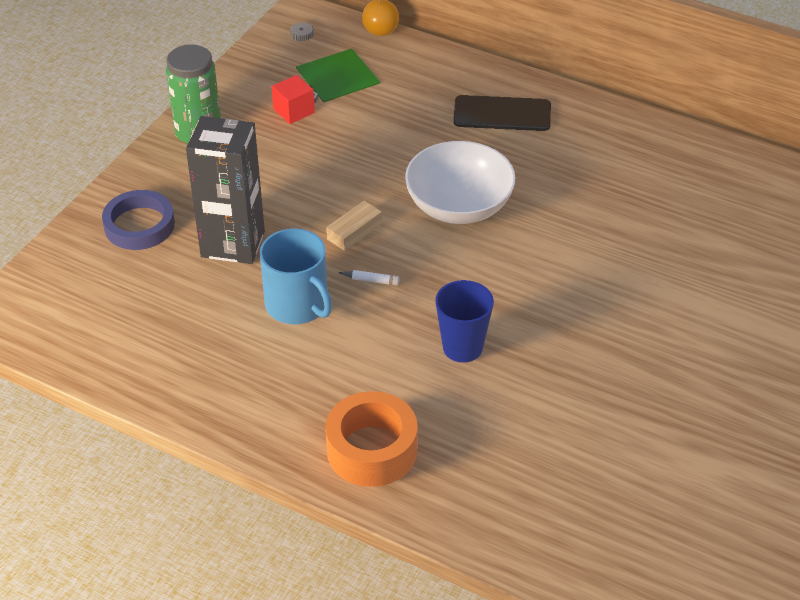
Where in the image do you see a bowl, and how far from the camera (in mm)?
(460, 181), 2267 mm

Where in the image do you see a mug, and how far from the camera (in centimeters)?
(295, 288), 202.6 centimeters

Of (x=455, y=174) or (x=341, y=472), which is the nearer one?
(x=341, y=472)

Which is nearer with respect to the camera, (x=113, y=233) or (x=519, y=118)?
(x=113, y=233)

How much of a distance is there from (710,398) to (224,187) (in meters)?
0.698

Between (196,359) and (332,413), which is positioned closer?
(332,413)

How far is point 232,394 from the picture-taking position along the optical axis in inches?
78.31

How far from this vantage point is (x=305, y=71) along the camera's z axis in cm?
245.8

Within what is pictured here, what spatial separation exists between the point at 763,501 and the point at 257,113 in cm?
99.9

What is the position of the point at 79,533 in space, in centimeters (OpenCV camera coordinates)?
(-55.4, 40.4, 265.6)

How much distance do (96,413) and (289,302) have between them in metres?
0.290

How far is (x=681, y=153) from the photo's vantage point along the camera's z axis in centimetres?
231.8

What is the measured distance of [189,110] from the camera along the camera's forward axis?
7.486 feet

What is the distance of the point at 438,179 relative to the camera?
2.262m

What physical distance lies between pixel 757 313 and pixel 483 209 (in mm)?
402

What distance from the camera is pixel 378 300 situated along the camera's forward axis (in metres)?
2.106

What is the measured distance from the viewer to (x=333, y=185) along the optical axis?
2271 mm

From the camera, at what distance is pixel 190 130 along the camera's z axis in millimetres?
2310

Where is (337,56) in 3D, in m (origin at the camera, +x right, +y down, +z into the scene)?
(-0.101, -0.394, 2.485)
